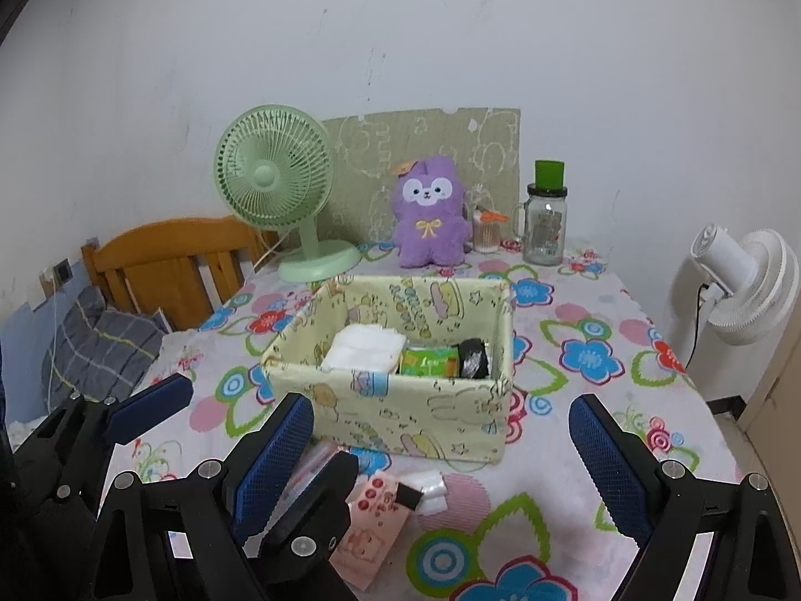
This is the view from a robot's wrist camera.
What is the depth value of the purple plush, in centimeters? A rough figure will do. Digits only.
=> 58
